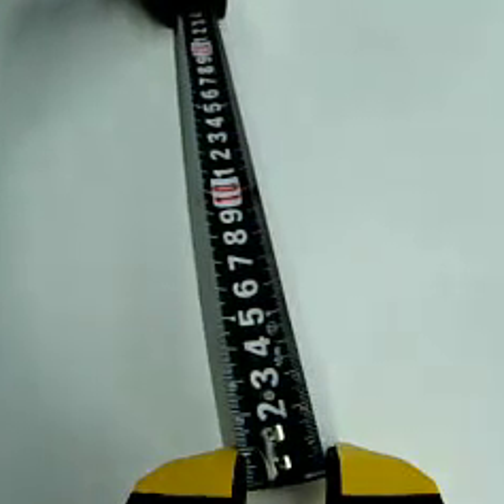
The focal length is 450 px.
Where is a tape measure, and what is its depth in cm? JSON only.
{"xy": [262, 381], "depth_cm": 12.9}
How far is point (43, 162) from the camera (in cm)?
18.3
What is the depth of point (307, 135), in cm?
19.1
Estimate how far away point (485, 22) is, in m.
0.246
